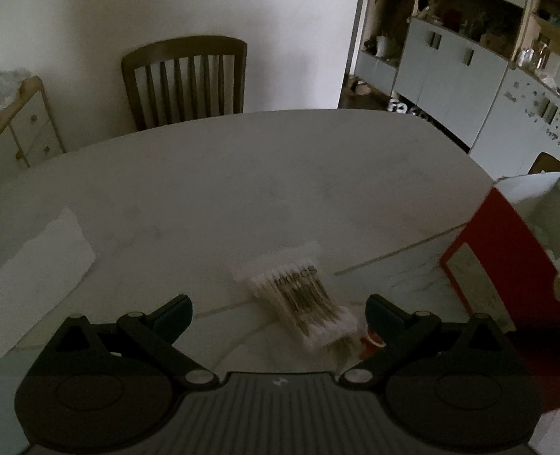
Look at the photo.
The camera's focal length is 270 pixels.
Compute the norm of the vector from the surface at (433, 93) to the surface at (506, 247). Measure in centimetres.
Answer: ~224.0 cm
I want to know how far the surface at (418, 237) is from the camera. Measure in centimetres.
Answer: ~26.9 cm
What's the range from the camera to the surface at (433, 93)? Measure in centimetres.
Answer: ~177.0 cm
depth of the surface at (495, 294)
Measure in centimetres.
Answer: ~17.7 cm
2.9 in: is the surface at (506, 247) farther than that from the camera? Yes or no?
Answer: yes
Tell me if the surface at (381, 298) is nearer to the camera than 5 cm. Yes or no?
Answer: no
